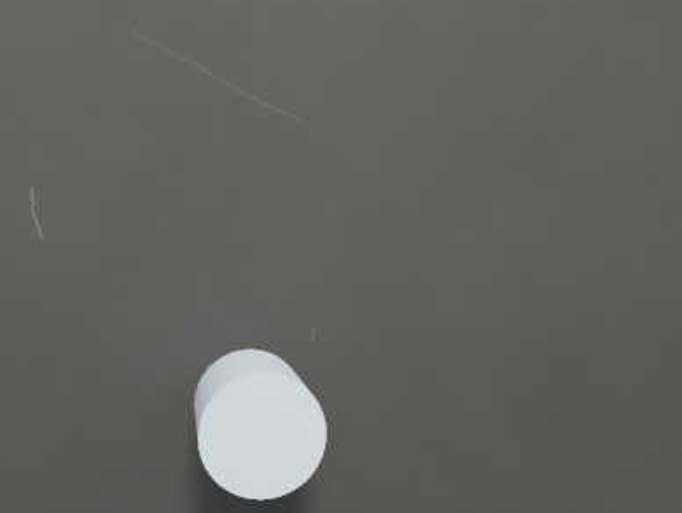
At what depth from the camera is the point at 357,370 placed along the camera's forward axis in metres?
0.199

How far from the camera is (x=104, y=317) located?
0.609 ft

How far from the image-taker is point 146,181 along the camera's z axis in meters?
0.186

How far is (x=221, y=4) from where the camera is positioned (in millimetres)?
188

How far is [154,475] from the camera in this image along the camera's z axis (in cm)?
19.0

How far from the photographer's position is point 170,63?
0.186 m

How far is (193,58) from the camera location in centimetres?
18.8

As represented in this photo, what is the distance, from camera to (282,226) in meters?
0.194

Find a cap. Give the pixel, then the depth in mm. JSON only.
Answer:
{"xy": [257, 426], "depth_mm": 163}
